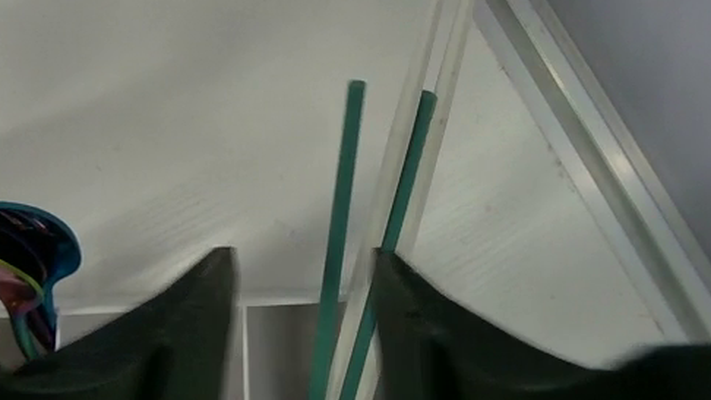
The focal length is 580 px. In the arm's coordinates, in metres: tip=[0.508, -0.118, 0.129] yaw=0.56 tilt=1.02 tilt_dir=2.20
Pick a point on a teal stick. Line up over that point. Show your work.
Teal stick: pixel (340, 216)
Where the gripper would land: (332, 266)
Gap right in the picture ≈ 0.003 m
Gap up in the picture ≈ 0.024 m
Picture right, in the arm's axes = (cos(yaw), sin(yaw)) = (cos(0.56), sin(0.56)) = (0.847, 0.531)
Picture up, in the arm's axes = (-sin(yaw), cos(yaw)) = (-0.531, 0.847)
Move = gap right · picture right + gap up · picture up = 0.003 · (0.847, 0.531) + 0.024 · (-0.531, 0.847) = (-0.010, 0.022) m
Target = tip + move = (0.508, -0.118) + (-0.010, 0.022) = (0.498, -0.096) m
Distance to move = √((-0.010)² + 0.022²) = 0.024 m
Lined up before the move (within 0.02 m)? 0.024 ≥ 0.02, so no
